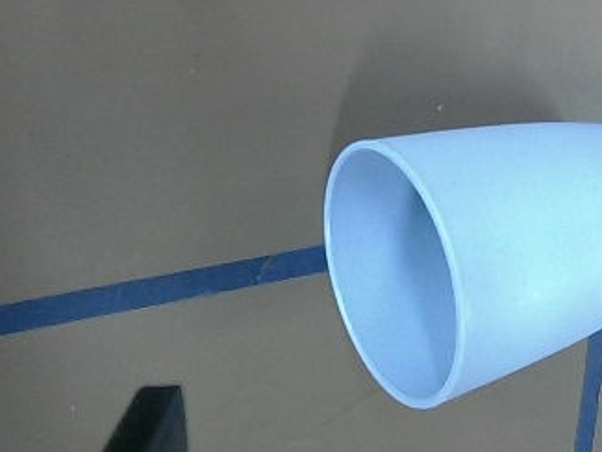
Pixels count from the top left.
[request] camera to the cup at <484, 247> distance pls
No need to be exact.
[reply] 9 inches
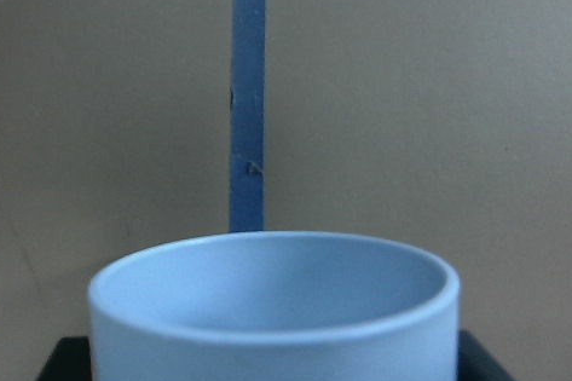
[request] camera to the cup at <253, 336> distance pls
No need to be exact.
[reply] 4 inches
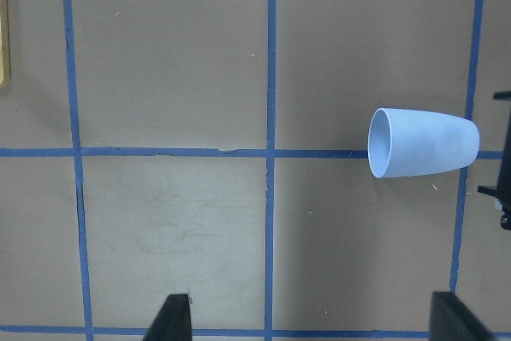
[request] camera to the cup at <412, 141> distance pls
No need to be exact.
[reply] 16 inches
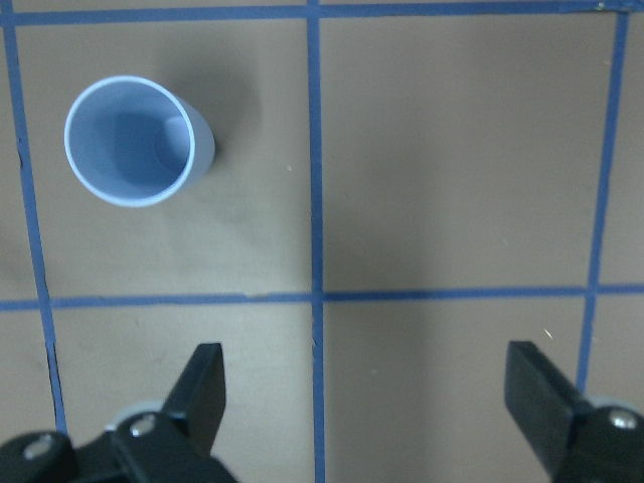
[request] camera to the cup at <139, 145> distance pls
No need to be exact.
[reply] 14 inches
